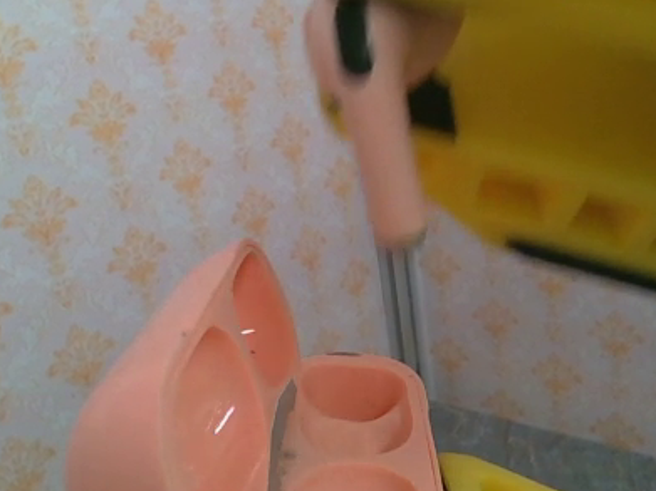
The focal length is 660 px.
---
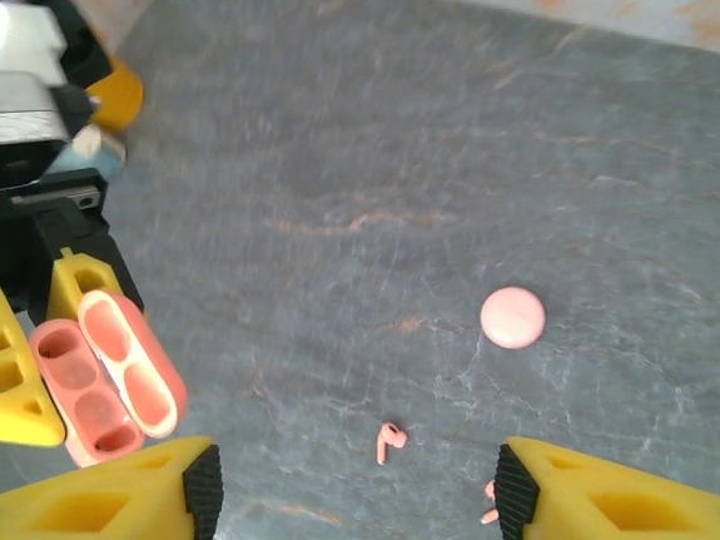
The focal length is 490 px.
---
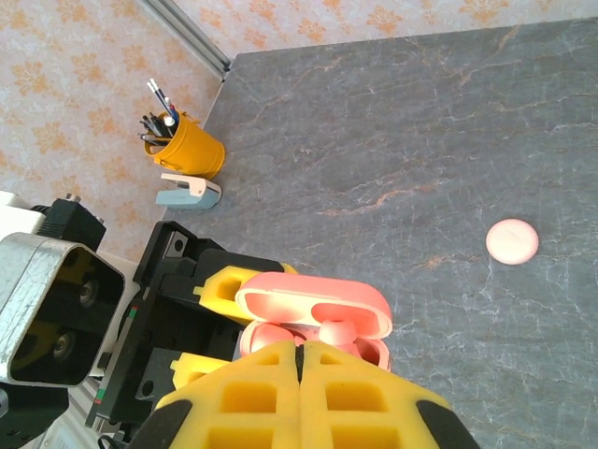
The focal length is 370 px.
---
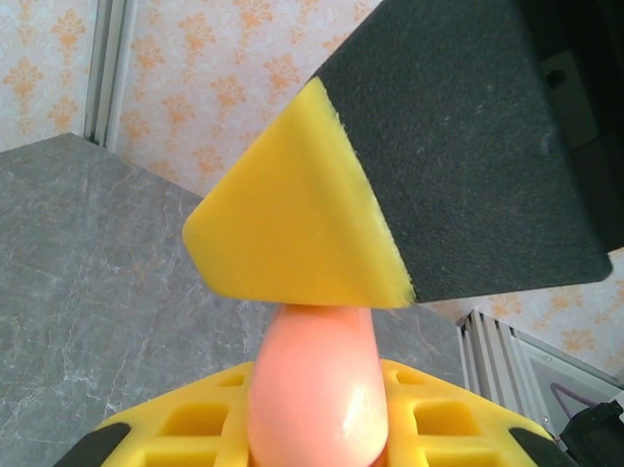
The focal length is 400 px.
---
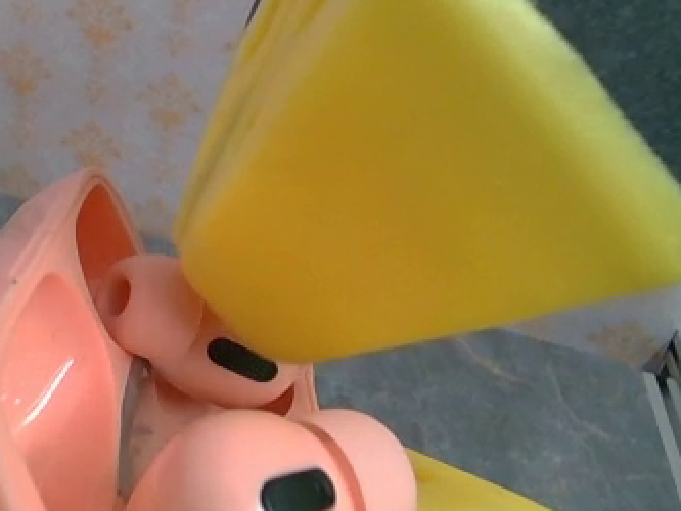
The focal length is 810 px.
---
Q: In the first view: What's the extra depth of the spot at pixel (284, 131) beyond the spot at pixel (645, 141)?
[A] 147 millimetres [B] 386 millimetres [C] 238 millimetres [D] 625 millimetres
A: [D] 625 millimetres
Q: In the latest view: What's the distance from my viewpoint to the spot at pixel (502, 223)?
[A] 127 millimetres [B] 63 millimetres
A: [B] 63 millimetres
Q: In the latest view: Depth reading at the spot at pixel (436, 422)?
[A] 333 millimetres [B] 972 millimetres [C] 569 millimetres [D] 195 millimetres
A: [C] 569 millimetres
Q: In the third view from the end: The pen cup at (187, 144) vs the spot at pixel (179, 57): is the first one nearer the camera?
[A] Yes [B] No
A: [A] Yes
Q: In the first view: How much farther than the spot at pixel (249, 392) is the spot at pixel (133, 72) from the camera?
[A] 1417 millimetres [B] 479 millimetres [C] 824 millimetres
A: [B] 479 millimetres
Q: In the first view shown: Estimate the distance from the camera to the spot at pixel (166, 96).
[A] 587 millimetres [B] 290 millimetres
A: [A] 587 millimetres
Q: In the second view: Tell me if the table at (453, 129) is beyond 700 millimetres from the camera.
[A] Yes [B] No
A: [B] No
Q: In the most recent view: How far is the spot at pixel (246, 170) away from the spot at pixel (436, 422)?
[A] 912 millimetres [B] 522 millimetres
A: [B] 522 millimetres
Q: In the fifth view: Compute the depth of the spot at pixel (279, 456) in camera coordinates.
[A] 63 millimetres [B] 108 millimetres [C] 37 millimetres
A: [A] 63 millimetres
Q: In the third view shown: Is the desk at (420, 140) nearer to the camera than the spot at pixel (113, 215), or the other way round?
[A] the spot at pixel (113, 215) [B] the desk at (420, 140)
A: [B] the desk at (420, 140)
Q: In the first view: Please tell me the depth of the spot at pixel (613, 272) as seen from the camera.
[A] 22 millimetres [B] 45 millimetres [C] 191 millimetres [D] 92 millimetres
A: [D] 92 millimetres
